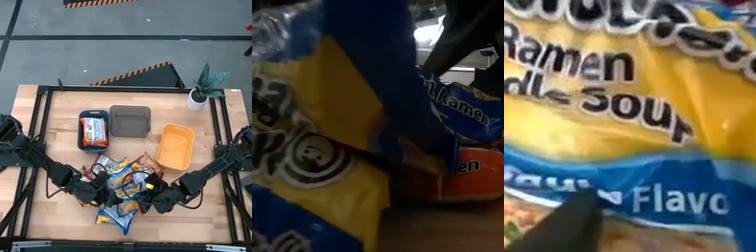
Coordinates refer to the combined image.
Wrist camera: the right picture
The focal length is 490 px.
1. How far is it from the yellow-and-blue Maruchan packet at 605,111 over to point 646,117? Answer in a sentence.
From the yellow-and-blue Maruchan packet at 605,111 to point 646,117 it is 0.8cm.
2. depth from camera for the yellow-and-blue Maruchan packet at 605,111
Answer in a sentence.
In this image, the depth of the yellow-and-blue Maruchan packet at 605,111 is roughly 9.8cm.
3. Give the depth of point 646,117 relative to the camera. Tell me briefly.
The camera depth at point 646,117 is 9.5cm.
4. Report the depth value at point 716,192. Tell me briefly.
From the viewpoint of this photo, point 716,192 is 9.4cm away.
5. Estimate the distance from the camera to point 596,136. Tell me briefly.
The photo places point 596,136 at a depth of 9.9cm.
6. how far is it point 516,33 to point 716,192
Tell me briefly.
Measured point to point, point 516,33 and point 716,192 are 5.1cm apart.
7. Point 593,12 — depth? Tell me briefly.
From the lens, point 593,12 is about 9.5cm away.
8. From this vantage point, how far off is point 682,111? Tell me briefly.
Point 682,111 sits 9.3cm from the camera.
